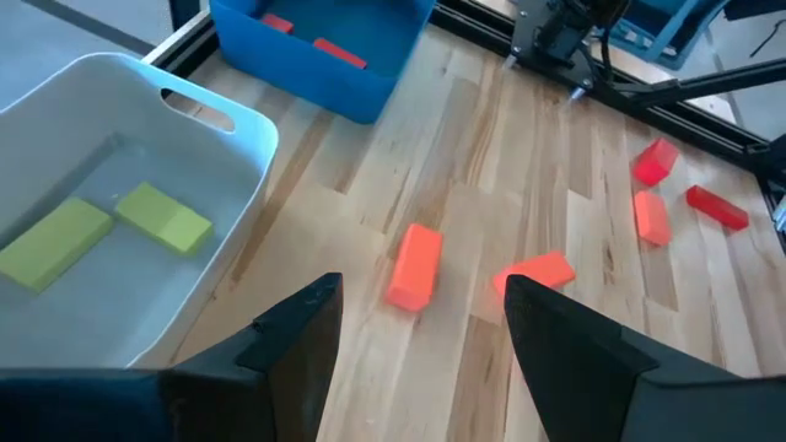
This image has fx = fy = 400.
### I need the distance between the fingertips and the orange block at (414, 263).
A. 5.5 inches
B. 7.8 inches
B

